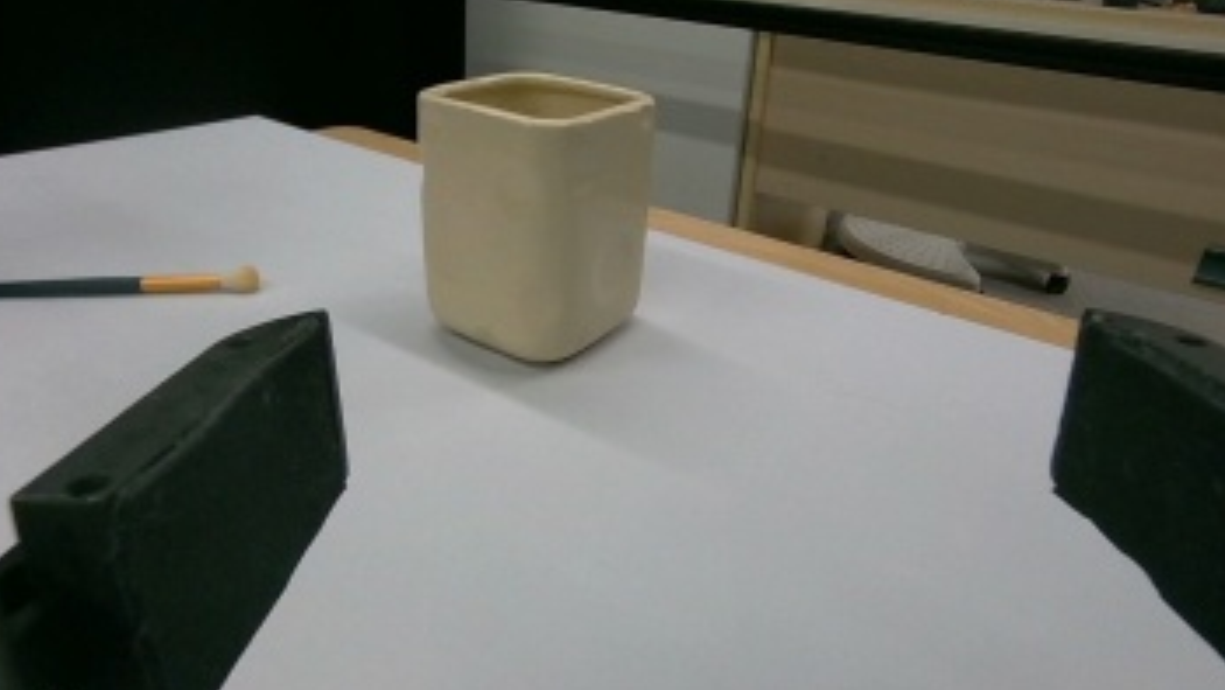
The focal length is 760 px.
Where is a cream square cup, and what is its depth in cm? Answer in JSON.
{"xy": [533, 215], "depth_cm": 29.1}
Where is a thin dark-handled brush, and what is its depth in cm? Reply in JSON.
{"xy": [75, 285], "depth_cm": 35.8}
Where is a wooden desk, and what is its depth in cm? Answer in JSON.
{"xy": [1083, 134], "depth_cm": 124.4}
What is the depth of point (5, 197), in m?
0.464
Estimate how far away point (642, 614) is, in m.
0.210
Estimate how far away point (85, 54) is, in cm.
128.0
